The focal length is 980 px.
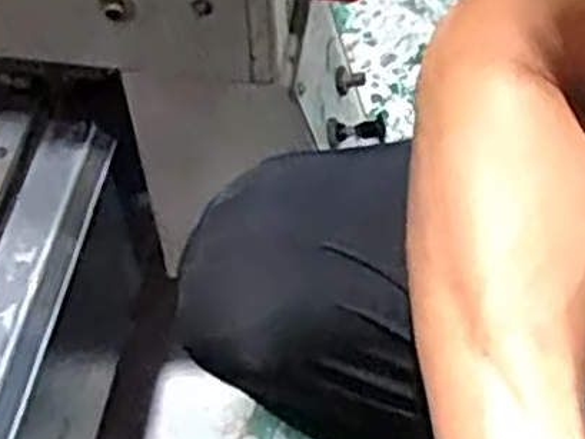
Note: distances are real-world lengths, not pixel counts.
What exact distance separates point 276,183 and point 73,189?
21.0 cm

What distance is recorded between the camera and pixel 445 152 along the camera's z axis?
0.374m

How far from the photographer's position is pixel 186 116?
0.606 m

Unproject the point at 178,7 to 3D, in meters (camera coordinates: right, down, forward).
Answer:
(-0.063, -0.117, 0.551)

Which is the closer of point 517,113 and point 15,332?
point 517,113

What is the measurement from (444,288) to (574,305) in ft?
0.157

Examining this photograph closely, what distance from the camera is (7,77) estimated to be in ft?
2.021

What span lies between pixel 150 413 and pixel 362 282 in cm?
42.6

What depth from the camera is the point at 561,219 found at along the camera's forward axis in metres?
0.359

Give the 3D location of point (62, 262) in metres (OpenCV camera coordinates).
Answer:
(-0.134, 0.025, 0.591)

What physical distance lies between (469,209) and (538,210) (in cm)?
2.5

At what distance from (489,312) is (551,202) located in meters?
0.050

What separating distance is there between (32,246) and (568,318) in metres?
0.344

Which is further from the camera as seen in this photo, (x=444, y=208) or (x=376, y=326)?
(x=376, y=326)

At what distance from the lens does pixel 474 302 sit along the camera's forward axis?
0.347 metres

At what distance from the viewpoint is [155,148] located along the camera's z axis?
61.7 centimetres

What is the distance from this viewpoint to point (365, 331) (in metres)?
0.418

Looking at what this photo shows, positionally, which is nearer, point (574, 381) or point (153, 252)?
point (574, 381)

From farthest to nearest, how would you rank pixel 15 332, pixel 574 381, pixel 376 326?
1. pixel 15 332
2. pixel 376 326
3. pixel 574 381

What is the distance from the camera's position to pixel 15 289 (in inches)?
22.45

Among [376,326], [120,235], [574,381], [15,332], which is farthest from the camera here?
[120,235]

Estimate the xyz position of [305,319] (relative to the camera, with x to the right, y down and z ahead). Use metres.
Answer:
(0.006, 0.042, 0.416)

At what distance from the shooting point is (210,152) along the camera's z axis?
629mm
